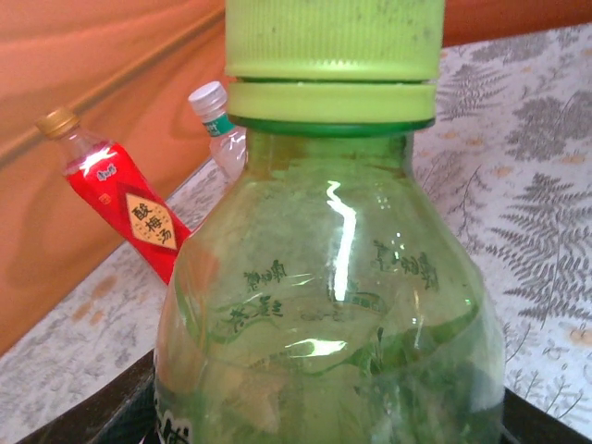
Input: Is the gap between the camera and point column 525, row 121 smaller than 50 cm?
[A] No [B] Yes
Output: [B] Yes
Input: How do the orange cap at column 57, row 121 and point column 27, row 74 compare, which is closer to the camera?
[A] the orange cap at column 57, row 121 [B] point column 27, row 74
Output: [A] the orange cap at column 57, row 121
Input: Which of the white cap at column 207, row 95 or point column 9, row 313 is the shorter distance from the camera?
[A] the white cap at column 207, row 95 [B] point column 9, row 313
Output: [A] the white cap at column 207, row 95
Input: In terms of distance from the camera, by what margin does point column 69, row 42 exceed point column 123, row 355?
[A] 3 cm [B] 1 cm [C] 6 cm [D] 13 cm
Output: [D] 13 cm
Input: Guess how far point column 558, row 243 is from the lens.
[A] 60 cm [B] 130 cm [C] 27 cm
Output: [C] 27 cm
